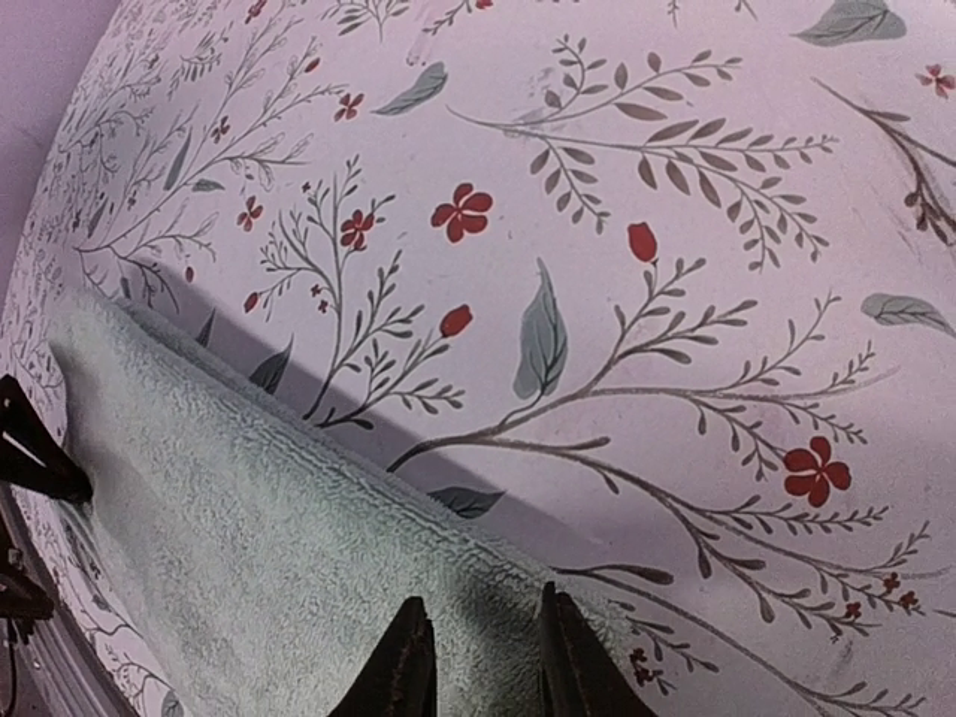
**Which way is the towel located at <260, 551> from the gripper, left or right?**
It's left for the towel located at <260, 551>.

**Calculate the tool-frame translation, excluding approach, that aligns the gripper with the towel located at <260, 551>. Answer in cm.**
You'd move 7.0 cm to the left and 2.9 cm down.

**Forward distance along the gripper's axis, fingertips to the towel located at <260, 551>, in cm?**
4.0 cm or so.

